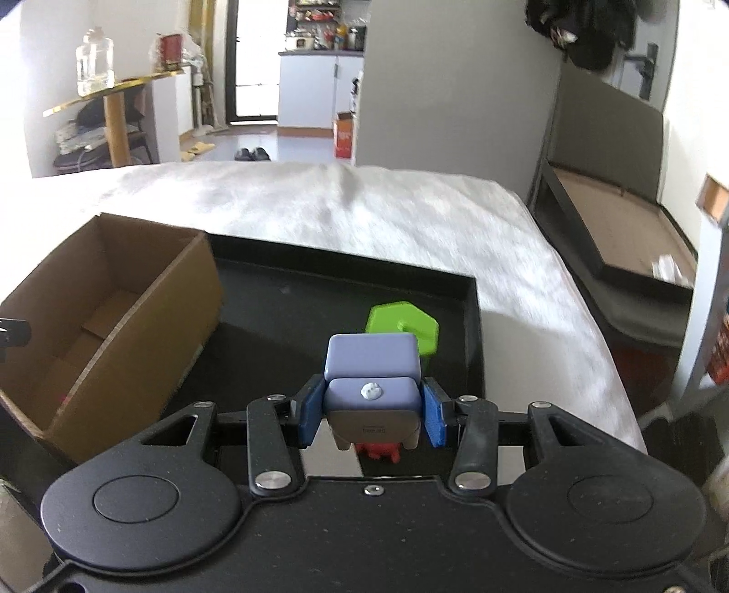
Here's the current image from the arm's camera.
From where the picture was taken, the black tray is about 30 cm away.
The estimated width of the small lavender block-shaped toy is 3 cm.
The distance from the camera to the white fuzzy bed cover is 48 cm.
